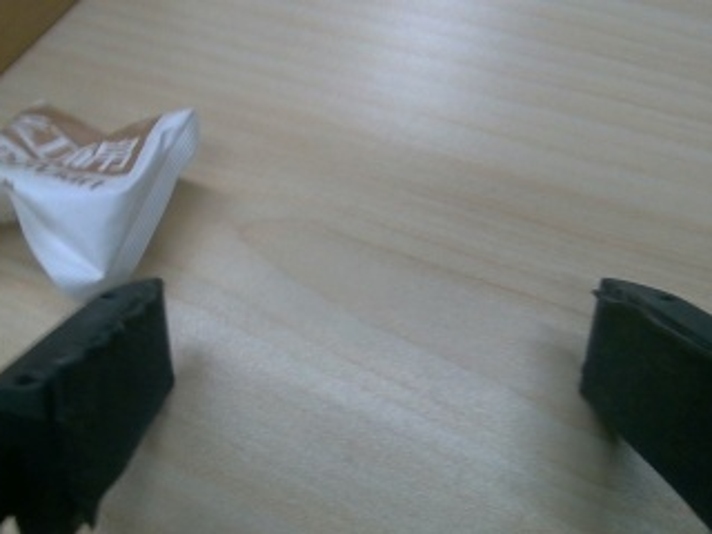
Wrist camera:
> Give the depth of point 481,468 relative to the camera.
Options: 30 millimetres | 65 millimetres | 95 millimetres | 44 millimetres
95 millimetres
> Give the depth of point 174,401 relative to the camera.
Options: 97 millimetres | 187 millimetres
97 millimetres
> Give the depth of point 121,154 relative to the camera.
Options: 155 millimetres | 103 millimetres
103 millimetres
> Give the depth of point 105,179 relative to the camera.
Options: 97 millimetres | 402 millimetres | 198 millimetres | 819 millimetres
97 millimetres
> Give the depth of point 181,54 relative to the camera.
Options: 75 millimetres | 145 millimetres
145 millimetres
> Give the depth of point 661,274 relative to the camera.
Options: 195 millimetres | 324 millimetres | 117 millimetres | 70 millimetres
117 millimetres
